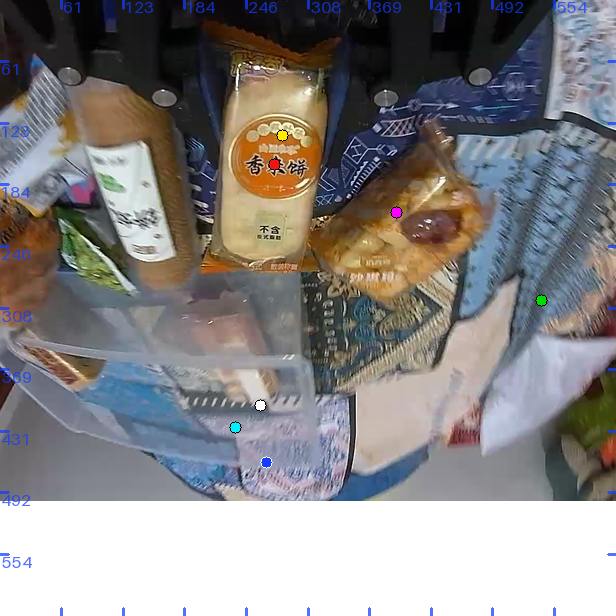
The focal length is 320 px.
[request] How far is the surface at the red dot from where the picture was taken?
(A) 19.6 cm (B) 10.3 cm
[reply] B
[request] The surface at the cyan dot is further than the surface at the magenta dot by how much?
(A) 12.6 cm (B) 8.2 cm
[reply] A
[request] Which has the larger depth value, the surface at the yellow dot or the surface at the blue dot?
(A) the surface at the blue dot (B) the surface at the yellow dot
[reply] A
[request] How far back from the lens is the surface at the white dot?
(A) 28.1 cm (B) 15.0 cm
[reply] A
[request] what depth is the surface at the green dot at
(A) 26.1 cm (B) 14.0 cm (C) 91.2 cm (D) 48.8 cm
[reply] A
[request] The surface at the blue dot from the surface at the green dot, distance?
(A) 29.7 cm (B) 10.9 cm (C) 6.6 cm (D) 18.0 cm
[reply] A
